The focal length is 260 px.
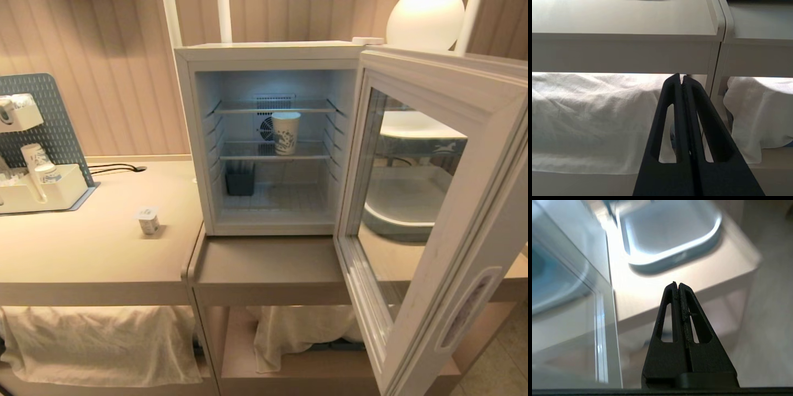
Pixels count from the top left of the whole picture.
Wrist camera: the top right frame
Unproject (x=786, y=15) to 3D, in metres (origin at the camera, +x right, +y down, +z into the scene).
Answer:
(0.266, -0.177, 0.561)

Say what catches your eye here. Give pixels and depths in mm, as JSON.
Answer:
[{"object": "draped white cloth", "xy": [554, 120], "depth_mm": 826}]

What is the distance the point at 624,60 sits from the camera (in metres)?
0.54

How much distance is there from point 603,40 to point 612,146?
0.43 meters

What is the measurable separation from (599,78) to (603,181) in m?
0.36

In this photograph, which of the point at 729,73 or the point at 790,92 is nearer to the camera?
the point at 729,73

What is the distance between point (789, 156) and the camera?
88.8 cm

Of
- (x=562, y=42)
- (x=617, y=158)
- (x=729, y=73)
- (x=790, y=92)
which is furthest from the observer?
(x=617, y=158)

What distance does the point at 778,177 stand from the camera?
89.6 centimetres

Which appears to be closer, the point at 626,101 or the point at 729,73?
the point at 729,73

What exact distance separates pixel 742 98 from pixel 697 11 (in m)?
0.40

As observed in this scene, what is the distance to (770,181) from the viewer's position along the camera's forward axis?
3.014ft

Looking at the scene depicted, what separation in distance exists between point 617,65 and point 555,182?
1.976ft

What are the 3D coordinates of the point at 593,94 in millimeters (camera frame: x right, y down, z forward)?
(-219, -11, 817)

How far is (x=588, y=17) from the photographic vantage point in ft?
1.76

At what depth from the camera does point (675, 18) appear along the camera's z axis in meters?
0.54

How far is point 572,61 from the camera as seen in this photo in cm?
54.2

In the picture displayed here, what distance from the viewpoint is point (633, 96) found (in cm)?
78.8
